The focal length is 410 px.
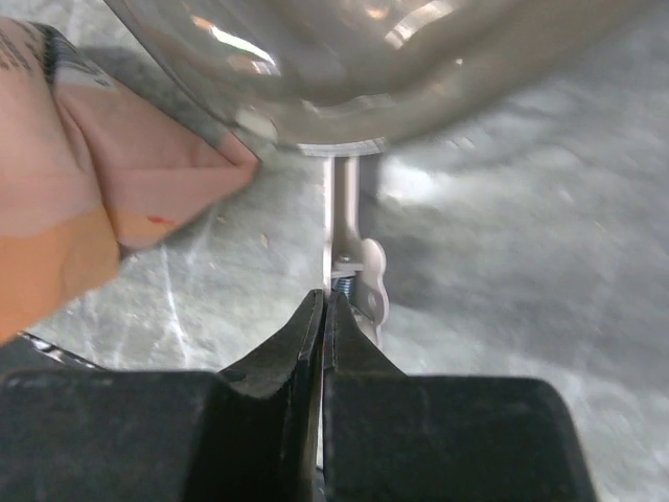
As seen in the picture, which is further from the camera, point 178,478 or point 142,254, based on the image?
point 142,254

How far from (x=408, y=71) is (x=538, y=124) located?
0.079 metres

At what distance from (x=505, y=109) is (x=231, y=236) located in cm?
13.5

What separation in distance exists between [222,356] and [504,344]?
0.500 feet

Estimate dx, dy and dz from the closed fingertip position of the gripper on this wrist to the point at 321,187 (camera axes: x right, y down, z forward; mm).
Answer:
(-4, -45, 27)

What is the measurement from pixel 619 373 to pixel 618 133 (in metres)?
0.089

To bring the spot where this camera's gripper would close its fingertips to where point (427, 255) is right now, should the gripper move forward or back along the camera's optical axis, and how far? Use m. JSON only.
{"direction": "forward", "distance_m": 0.019}

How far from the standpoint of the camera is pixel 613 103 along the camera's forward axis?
0.422 ft

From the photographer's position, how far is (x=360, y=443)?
0.031 metres

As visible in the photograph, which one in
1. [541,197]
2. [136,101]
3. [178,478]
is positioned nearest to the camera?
[178,478]

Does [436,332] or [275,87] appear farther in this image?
[436,332]

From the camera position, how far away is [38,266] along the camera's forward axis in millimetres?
145

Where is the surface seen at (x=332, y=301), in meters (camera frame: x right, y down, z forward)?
(-0.003, 0.017, 0.130)

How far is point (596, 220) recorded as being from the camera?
14.1 cm

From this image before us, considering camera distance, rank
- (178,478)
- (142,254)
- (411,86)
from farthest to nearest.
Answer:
(142,254) > (411,86) > (178,478)

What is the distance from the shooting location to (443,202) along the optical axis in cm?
15.9

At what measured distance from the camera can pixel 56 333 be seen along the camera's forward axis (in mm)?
295

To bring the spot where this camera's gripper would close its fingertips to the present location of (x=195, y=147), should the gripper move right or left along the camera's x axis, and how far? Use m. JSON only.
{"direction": "left", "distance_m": 0.059}

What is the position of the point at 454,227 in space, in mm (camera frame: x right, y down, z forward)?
(44, -8, 160)

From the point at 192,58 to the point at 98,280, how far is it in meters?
0.128

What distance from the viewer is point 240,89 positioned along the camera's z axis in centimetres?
9.1

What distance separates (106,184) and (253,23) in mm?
112

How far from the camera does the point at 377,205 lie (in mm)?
170

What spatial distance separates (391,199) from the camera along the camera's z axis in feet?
0.547

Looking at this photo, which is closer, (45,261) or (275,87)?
(275,87)

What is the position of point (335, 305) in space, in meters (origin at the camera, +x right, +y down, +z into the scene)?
(-0.002, 0.017, 0.124)

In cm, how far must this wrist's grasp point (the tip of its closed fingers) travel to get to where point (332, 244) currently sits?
2.4
